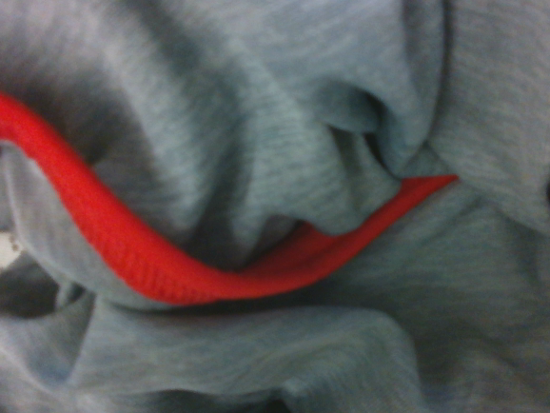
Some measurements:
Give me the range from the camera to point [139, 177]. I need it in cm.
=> I'd estimate 9.3 centimetres.
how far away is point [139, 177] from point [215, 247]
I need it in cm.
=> Estimated: 1.8 centimetres.
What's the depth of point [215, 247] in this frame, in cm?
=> Somewhere near 9.9 centimetres.
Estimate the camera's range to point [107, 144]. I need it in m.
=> 0.095 metres, roughly.
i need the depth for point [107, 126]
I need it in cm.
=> Approximately 9.5 centimetres.
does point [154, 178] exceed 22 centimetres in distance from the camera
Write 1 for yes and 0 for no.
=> 0
